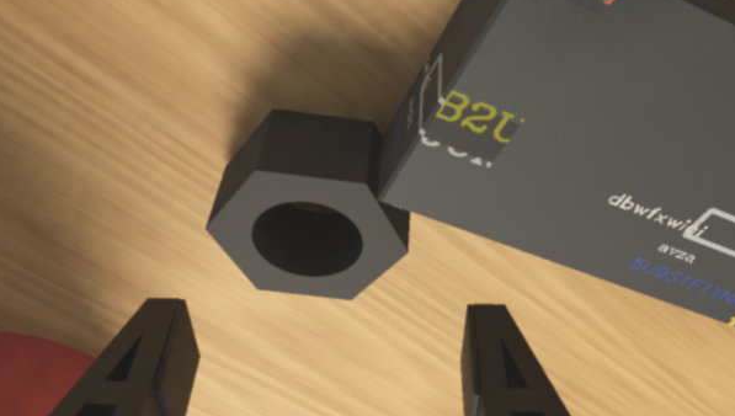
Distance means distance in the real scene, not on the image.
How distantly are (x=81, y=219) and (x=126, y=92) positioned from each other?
0.047 metres

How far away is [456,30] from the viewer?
0.451ft

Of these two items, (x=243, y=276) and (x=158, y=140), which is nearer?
(x=158, y=140)

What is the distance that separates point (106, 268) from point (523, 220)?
0.392ft

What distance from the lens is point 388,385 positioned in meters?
0.242

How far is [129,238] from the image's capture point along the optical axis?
20.0 centimetres

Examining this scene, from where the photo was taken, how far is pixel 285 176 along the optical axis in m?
0.151

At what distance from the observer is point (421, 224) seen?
7.39 inches

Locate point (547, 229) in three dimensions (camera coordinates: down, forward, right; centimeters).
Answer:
(0.4, 15.3, 3.7)

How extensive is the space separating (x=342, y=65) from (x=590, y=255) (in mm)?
66

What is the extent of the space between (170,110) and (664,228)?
10.8 centimetres

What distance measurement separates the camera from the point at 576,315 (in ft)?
0.685

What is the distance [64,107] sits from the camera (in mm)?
170

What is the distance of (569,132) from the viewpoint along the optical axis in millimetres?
135

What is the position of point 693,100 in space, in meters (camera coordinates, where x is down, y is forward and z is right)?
(-0.019, 0.127, 0.056)
